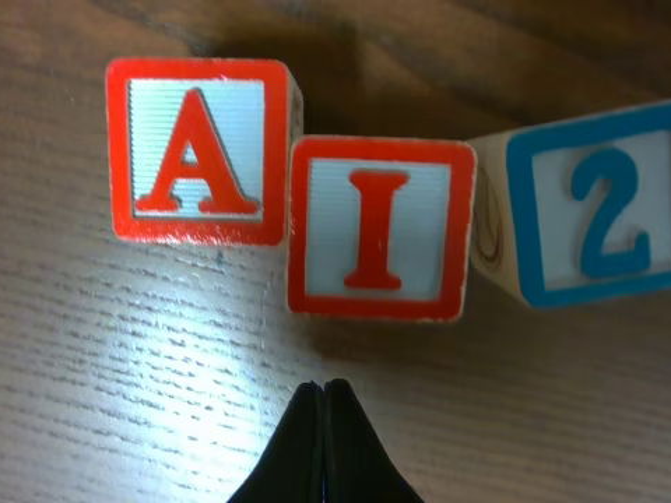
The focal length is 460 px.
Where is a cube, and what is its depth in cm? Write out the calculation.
Pixel: (382, 189)
Opposite edges: (291, 224), (469, 232)
Apparent size = √((469 - 291)² + (232 - 224)²) = 178 px
True size ≈ 2.9 cm
Depth = focal length · true size / apparent size = 460 · 2.9 / 178 = 7.5 cm
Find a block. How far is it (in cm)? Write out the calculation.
Pixel: (204, 113)
Opposite edges: (204, 59), (204, 243)
Apparent size = 243 - 59 = 184 px
True size ≈ 3.0 cm
Depth = focal length · true size / apparent size = 460 · 3.0 / 184 = 7.5 cm
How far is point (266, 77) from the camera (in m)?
0.071
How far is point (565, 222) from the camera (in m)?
0.072
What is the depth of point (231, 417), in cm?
11.4
